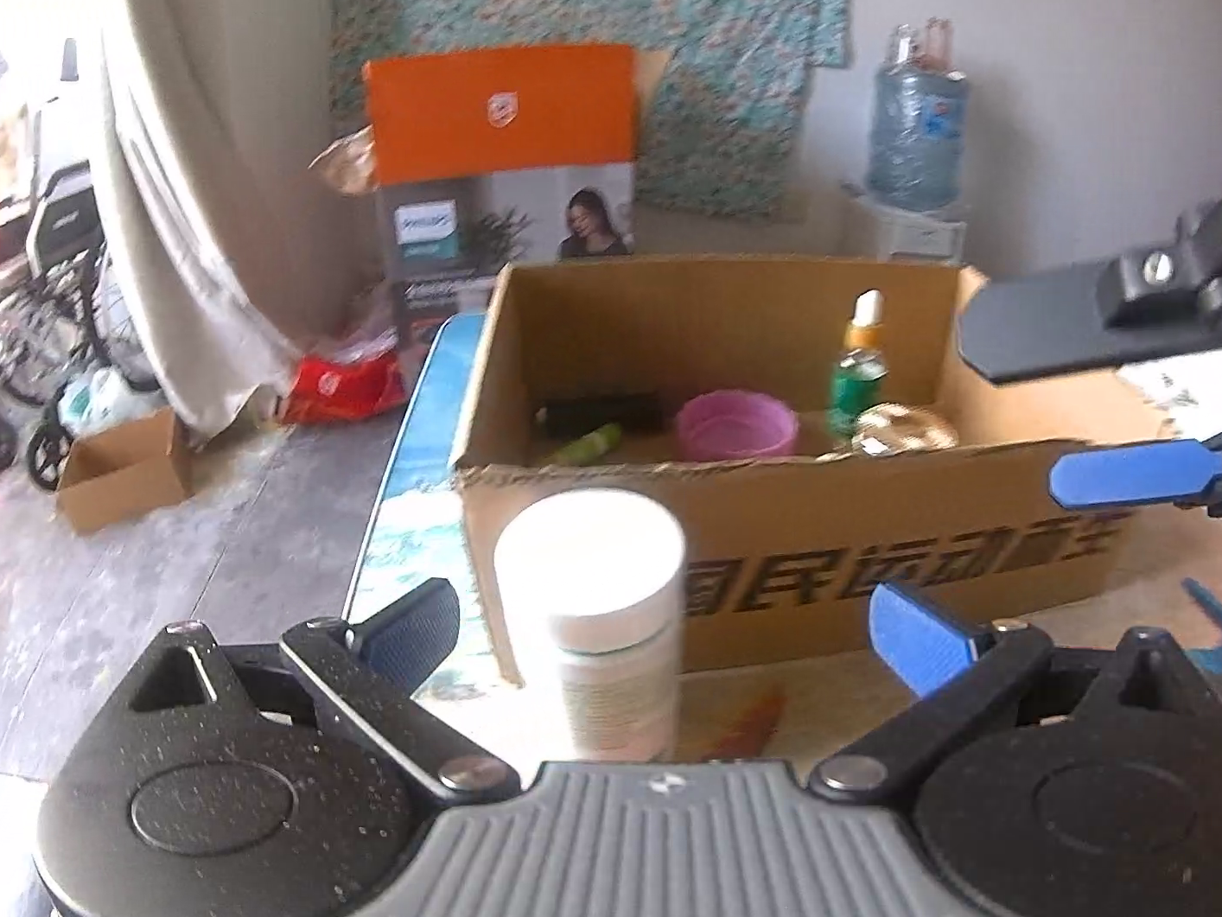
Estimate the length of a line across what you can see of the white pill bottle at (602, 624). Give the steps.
Physical size ≈ 5.2 cm
Endpoints: (507, 624), (682, 624)
Apparent size = 682 - 507 = 175 px
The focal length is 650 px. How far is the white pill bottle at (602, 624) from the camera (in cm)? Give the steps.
Distance = focal length * physical size / apparent size = 650 * 5.2 / 175 = 19.3 cm
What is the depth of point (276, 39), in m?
1.04
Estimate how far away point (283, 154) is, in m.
1.17
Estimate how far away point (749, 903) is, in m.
0.04
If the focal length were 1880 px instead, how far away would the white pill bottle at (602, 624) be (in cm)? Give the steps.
Distance = focal length * physical size / apparent size = 1880 * 5.2 / 175 = 55.9 cm
